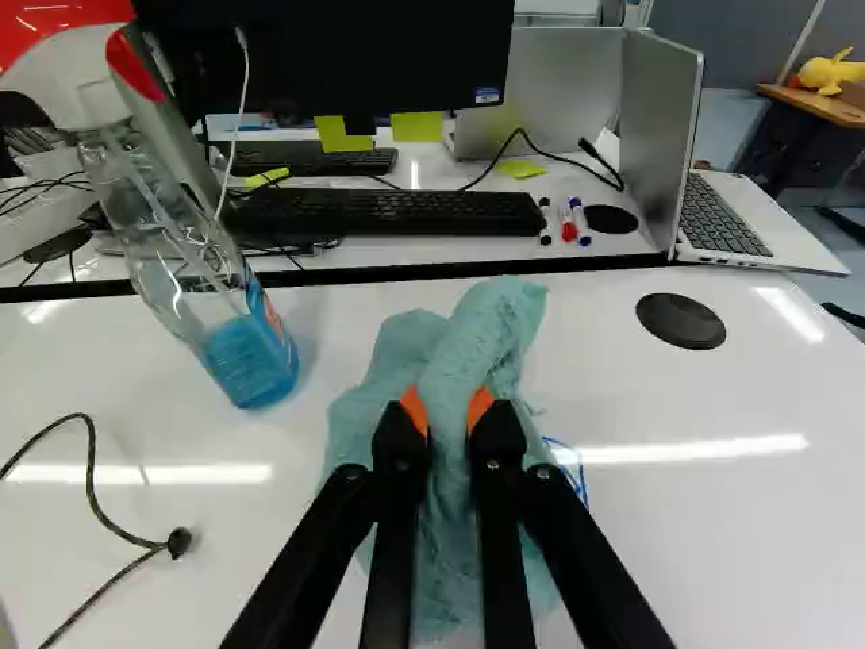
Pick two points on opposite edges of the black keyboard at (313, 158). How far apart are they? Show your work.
True span ~ 31.4 cm
Opposite edges: (235, 158), (396, 158)
Span in the image = 396 - 235 = 161 px
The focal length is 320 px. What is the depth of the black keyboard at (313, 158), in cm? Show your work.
Distance = focal length * true span / span in the image = 320 * 31.4 / 161 = 62.4 cm
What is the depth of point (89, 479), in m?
0.208
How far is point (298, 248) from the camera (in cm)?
42.7
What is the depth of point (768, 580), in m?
0.197
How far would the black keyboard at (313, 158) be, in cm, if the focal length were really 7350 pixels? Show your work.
Distance = focal length * true span / span in the image = 7350 * 31.4 / 161 = 1433.5 cm
